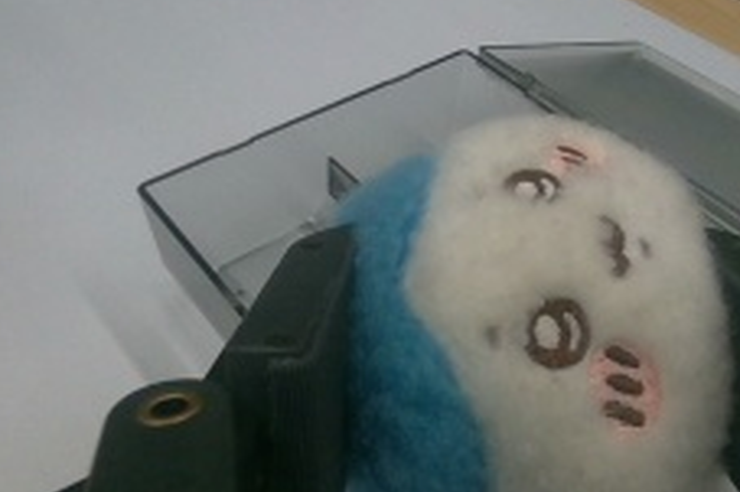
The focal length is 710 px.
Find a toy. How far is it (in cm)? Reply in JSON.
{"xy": [542, 376], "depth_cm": 6.8}
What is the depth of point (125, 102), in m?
0.289
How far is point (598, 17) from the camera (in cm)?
37.3
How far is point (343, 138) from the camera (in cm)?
23.5
